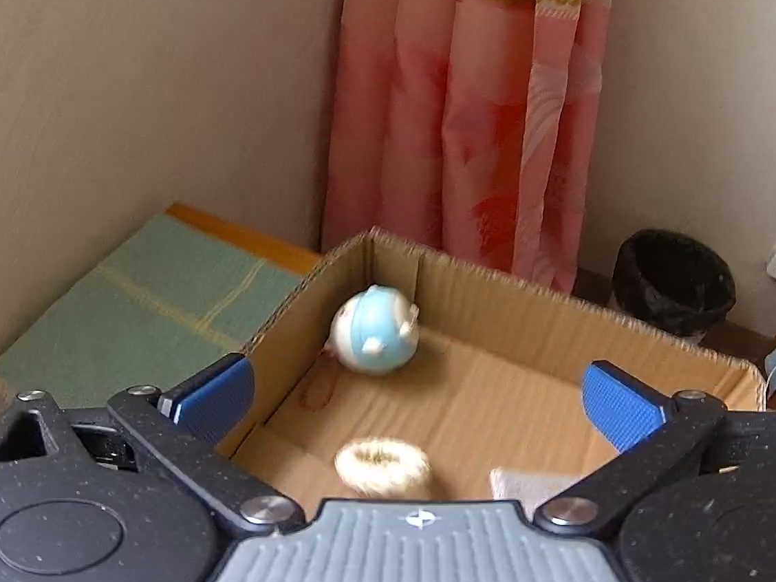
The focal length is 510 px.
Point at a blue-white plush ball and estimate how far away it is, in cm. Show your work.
Pixel: (374, 331)
Opposite edges: (333, 320), (418, 339)
Size in pixels = sqrt((418 - 333)^2 + (339 - 320)^2) = 87 px
Real size: about 4.8 cm
Depth = focal length * real size / size in pixels = 510 * 4.8 / 87 = 28.1 cm
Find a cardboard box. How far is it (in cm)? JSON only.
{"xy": [485, 396], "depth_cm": 29.4}
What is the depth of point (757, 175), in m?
0.872
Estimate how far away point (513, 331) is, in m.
0.302
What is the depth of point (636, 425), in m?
0.104
